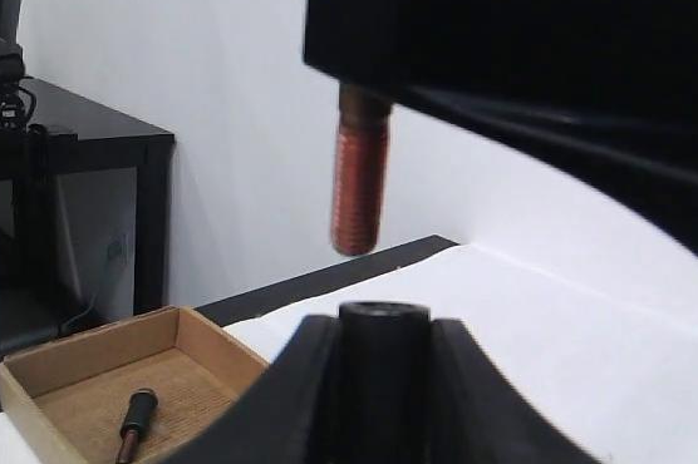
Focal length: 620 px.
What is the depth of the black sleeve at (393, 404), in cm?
10.8
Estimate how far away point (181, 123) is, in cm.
140.2
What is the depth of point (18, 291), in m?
2.093
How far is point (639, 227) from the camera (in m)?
0.755
